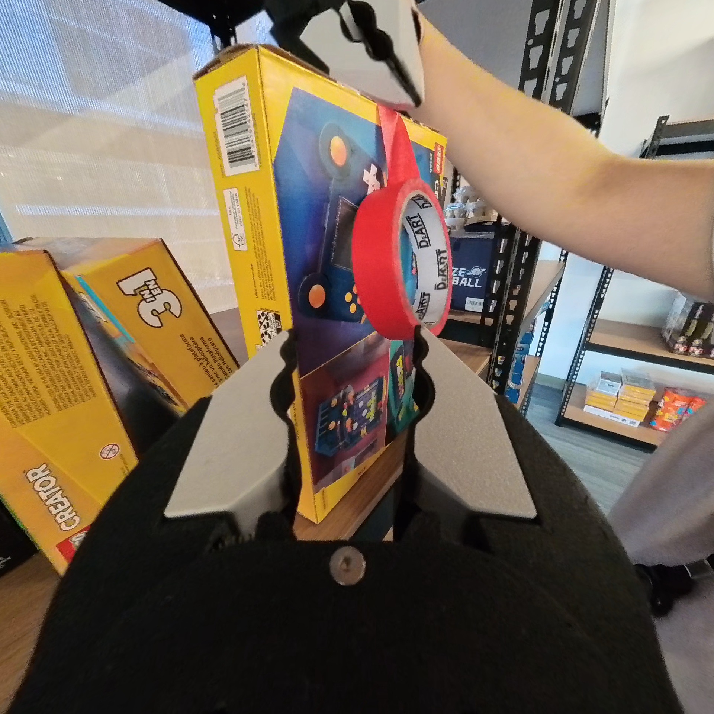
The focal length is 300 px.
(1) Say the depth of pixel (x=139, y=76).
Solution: 51.6 centimeters.
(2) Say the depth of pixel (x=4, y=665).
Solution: 15.1 centimeters.
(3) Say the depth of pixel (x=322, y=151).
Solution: 14.6 centimeters.
